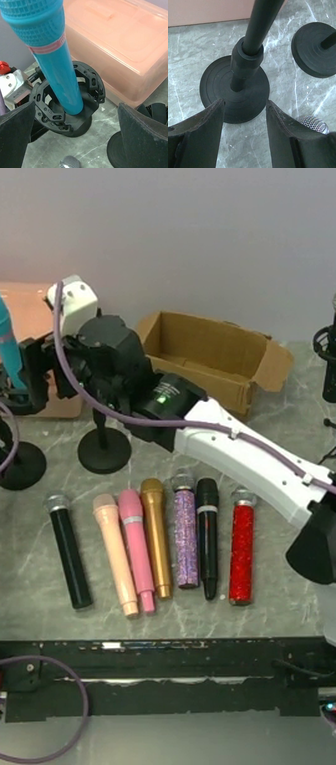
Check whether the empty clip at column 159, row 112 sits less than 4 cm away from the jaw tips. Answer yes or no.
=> no
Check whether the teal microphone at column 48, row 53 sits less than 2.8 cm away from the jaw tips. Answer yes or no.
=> no
